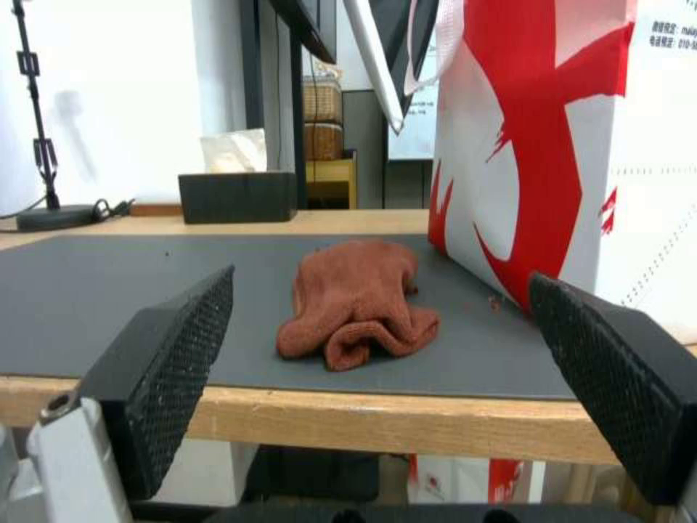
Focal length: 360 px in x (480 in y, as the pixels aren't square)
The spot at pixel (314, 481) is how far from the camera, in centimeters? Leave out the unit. 112.0
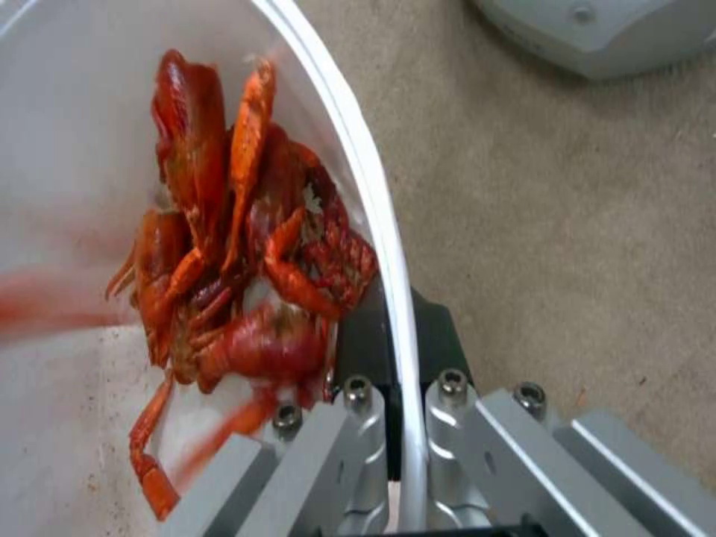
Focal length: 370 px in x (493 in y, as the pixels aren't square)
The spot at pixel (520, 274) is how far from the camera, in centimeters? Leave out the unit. 65.3
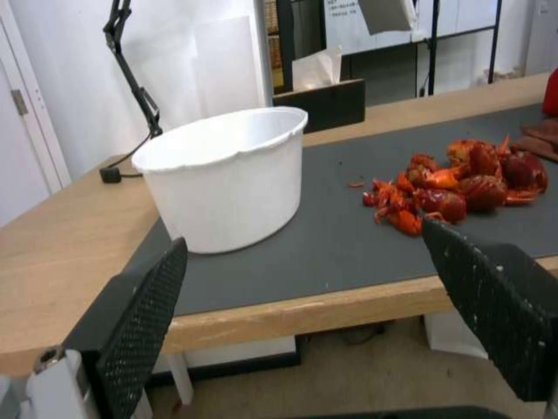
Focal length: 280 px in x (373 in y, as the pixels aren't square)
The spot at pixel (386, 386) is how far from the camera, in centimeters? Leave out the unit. 102.0
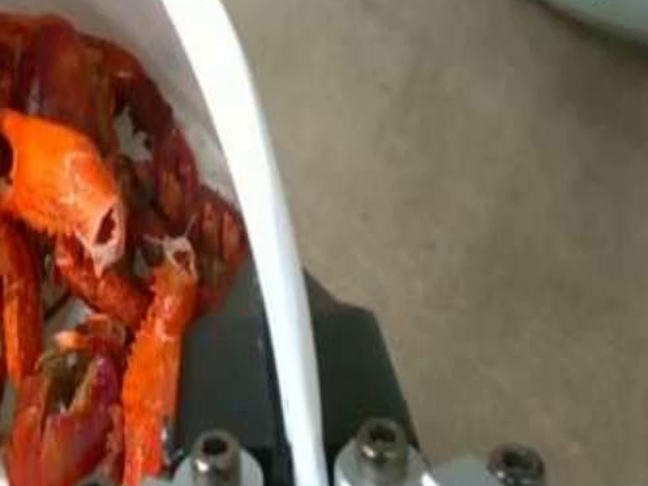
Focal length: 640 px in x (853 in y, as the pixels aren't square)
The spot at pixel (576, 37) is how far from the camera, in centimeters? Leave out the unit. 86.0
